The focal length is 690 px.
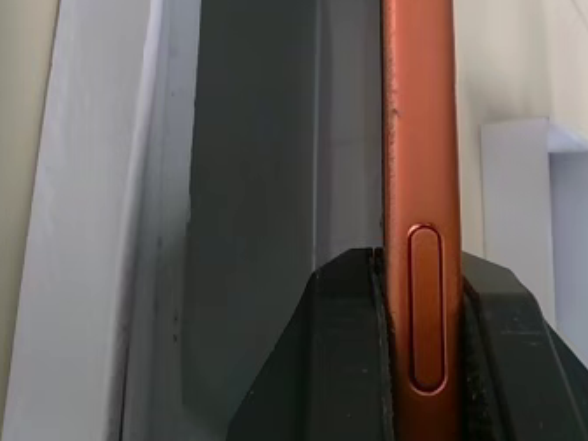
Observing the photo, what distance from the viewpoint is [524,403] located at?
6.0cm

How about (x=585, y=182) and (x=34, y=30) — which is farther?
(x=585, y=182)

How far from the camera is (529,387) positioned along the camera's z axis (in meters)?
0.061

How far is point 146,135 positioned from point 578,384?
58 millimetres

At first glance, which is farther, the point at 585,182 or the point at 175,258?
the point at 585,182

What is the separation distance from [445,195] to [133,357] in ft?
0.134

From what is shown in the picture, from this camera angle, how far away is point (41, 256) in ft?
0.307

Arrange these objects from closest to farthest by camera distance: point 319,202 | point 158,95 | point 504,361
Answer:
point 504,361 → point 158,95 → point 319,202

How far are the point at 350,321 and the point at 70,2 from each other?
6.4cm

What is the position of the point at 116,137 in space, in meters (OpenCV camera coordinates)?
(-0.023, -0.011, 0.090)

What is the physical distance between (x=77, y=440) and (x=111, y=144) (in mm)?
36

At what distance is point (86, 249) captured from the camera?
0.089 metres

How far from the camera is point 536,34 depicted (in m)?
0.357

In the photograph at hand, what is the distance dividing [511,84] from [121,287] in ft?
0.891

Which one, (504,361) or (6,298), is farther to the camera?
(6,298)

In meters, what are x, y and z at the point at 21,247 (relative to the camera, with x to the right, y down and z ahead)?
(-0.037, 0.004, 0.096)

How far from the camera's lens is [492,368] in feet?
0.208

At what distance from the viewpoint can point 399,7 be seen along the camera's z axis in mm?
80

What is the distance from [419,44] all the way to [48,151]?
0.053 metres

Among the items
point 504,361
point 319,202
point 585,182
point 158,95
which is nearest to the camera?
point 504,361

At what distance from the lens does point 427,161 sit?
0.075 m

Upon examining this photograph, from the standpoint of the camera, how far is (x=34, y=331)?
92mm

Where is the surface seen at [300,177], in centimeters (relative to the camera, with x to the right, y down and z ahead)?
(0.1, -0.9, 14.1)
